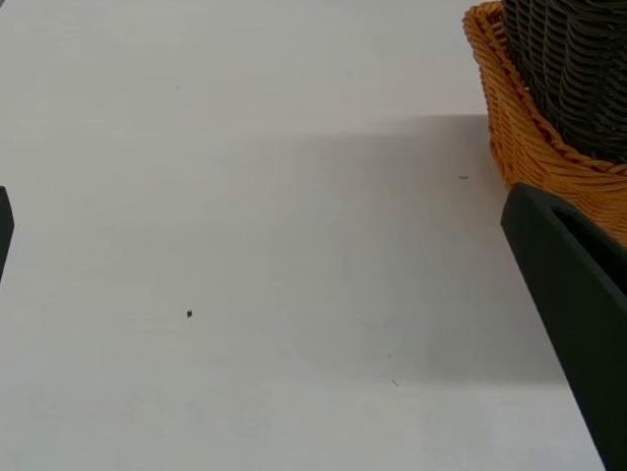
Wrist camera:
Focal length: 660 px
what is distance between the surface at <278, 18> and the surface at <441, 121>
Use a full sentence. As the crow flies, the surface at <278, 18> to the surface at <441, 121> is 20.2 centimetres.
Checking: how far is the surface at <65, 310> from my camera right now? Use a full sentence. The distance between the camera and the surface at <65, 310> comes out to 35.3 centimetres.
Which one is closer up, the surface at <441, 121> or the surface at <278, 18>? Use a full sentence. Checking the surface at <441, 121> against the surface at <278, 18>, the one with less depth is the surface at <441, 121>.
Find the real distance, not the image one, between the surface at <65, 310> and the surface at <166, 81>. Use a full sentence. A string stretched from the surface at <65, 310> to the surface at <166, 81> would measure 24.3 centimetres.
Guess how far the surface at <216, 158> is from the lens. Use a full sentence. The range from the camera to the surface at <216, 158> is 46.1 centimetres.
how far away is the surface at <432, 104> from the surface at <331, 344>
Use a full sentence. In the real scene, the surface at <331, 344> and the surface at <432, 104> are separated by 25.2 centimetres, point to point.
